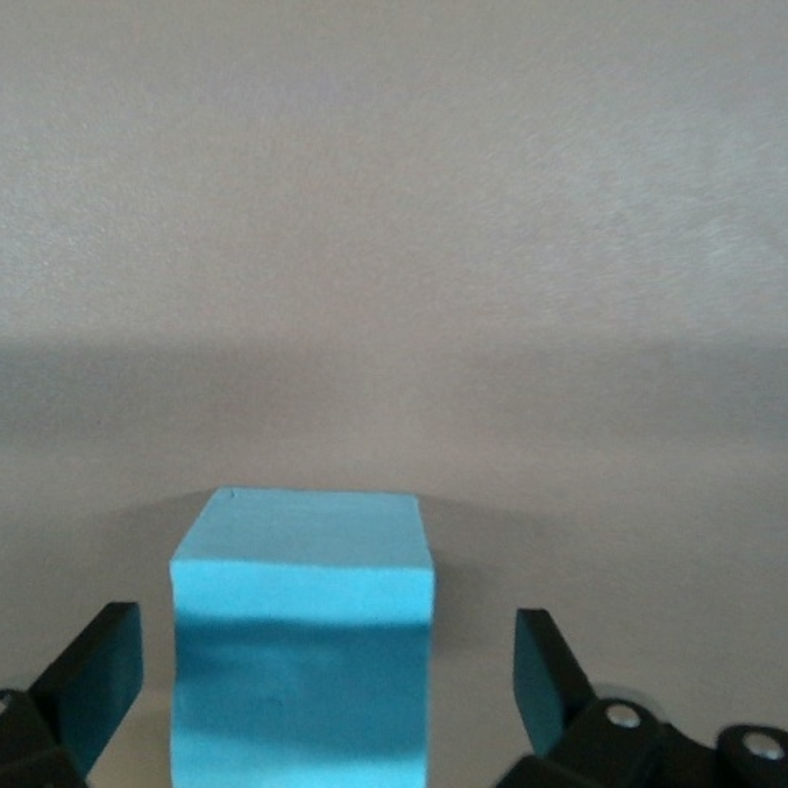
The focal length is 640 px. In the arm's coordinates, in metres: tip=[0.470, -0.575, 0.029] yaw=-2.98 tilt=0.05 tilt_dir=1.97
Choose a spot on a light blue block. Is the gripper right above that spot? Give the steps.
Light blue block: at (304, 590)
Spot straight below the gripper: (329, 641)
Offset right in the picture ≈ -0.003 m
Offset up in the picture ≈ 0.026 m
Picture right, in the arm's axes = (cos(yaw), sin(yaw)) = (cos(-2.98), sin(-2.98)) = (-0.987, -0.161)
Picture up, in the arm's axes = (-sin(yaw), cos(yaw)) = (0.161, -0.987)
Move = offset right · picture right + offset up · picture up = -0.003 · (-0.987, -0.161) + 0.026 · (0.161, -0.987) = (0.007, -0.025) m
Goal = tip + move = (0.470, -0.575) + (0.007, -0.025) = (0.477, -0.600) m
Length of the move = √(0.007² + (-0.025)²) = 0.026 m
Lined up (within 0.02 m)? 0.026 ≥ 0.02, so no
